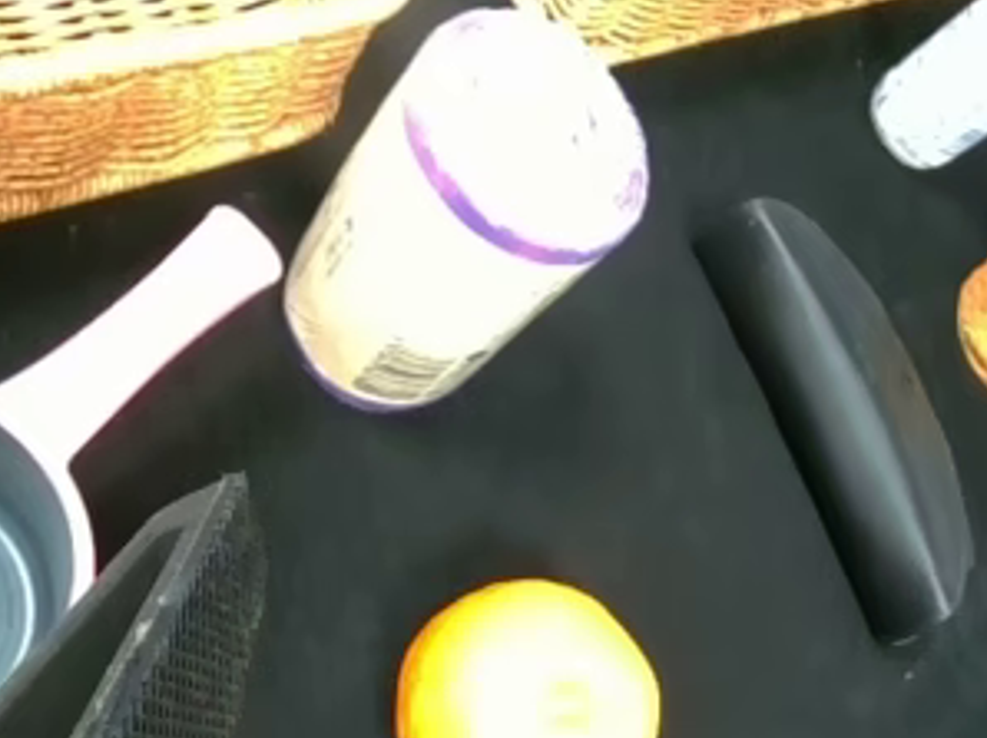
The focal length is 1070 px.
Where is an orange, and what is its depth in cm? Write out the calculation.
Pixel: (524, 709)
Edges: (395, 713), (660, 713)
Apparent size = 660 − 395 = 265 px
Actual size ≈ 7.4 cm
Distance from the camera = focal length × actual size ÷ apparent size = 1070 × 7.4 ÷ 265 = 29.9 cm
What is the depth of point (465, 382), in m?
0.349
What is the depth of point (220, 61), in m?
0.277
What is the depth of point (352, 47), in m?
0.305
